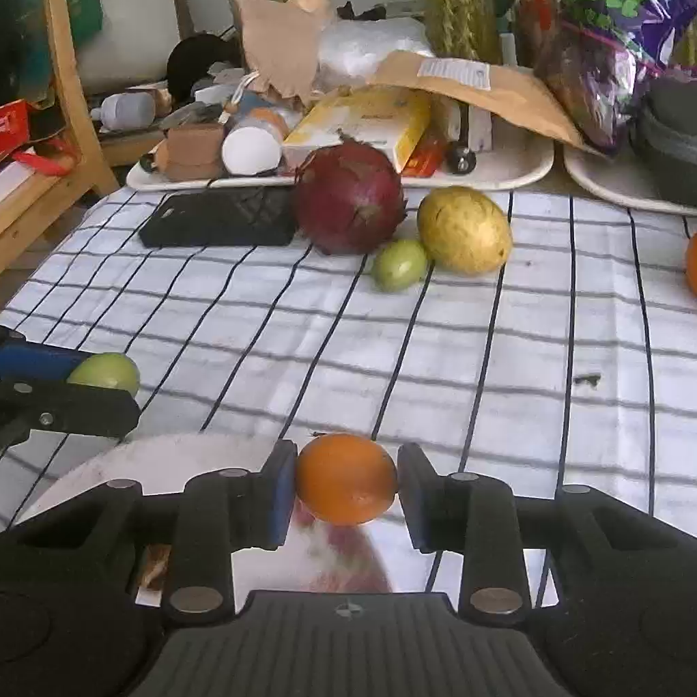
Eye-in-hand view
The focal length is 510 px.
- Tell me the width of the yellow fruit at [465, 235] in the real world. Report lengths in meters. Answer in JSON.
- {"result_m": 0.055}
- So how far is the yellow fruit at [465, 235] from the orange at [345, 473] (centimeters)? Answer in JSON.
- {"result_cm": 19.9}
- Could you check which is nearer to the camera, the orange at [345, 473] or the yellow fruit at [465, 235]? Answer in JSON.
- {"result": "orange"}
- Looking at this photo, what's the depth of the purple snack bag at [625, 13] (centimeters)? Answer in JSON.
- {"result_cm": 30.0}
